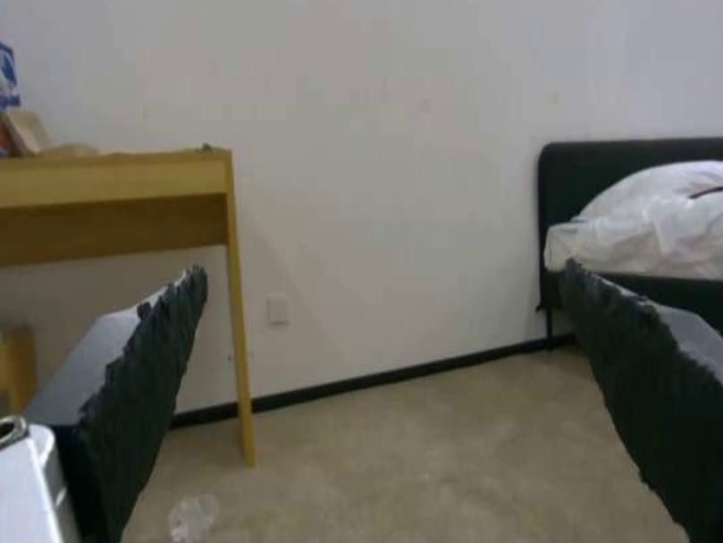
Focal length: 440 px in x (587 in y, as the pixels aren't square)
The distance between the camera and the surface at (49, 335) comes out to 1.65 meters.
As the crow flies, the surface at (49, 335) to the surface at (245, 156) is 0.92 meters.
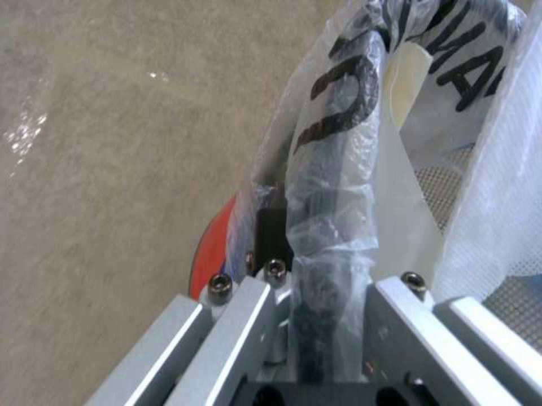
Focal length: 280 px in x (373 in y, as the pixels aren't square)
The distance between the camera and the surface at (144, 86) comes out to 0.56 meters.
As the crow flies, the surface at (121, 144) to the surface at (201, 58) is 0.24 meters.
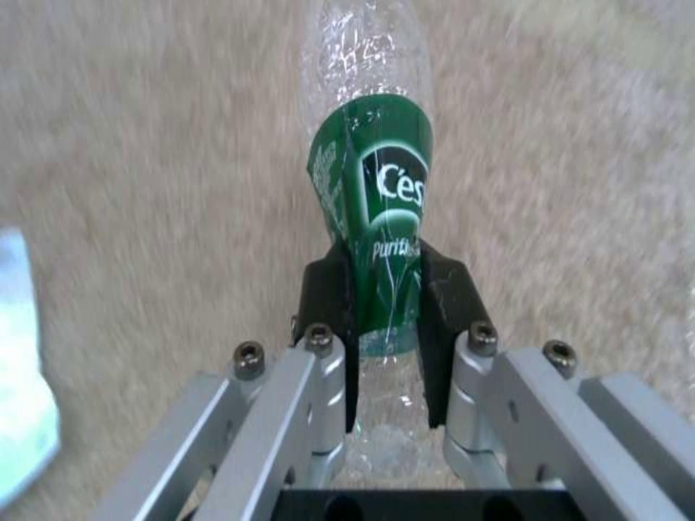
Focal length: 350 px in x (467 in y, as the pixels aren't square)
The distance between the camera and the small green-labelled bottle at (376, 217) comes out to 0.11 meters.
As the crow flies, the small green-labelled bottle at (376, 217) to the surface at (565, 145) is 0.19 meters.
